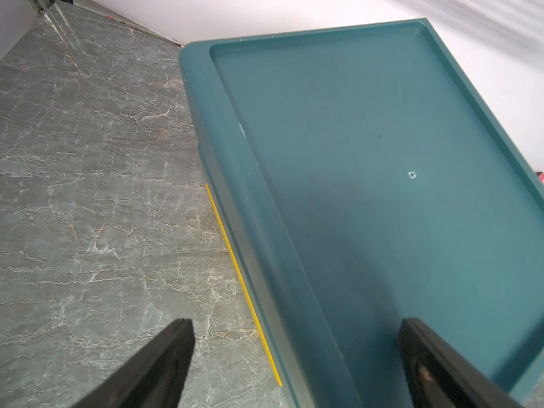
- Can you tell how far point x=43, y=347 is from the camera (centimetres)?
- 25.1 cm
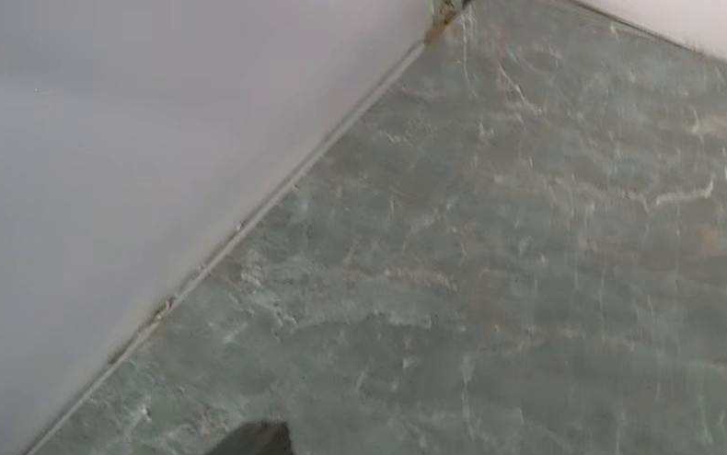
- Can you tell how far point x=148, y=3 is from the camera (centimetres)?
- 30.3 cm
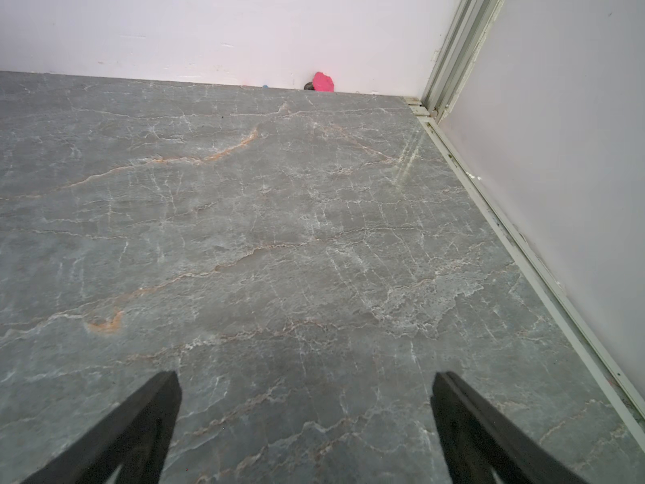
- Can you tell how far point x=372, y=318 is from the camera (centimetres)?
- 19.0 cm
